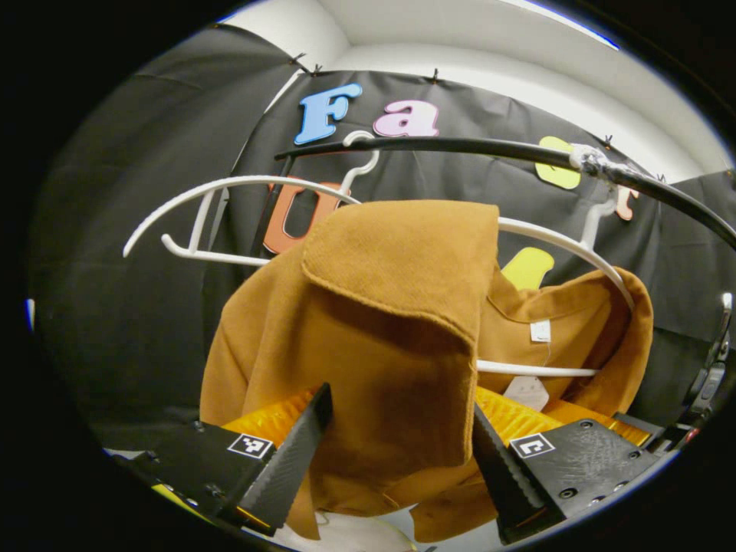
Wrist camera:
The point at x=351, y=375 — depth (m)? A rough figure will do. About 0.10 metres.
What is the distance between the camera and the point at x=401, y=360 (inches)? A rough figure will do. About 4 inches.
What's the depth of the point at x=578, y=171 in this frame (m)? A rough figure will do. About 0.10 metres.
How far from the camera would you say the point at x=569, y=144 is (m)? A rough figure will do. About 0.47 metres.
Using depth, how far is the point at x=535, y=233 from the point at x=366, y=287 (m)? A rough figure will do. About 0.10 metres.
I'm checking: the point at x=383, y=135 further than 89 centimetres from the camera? Nope.
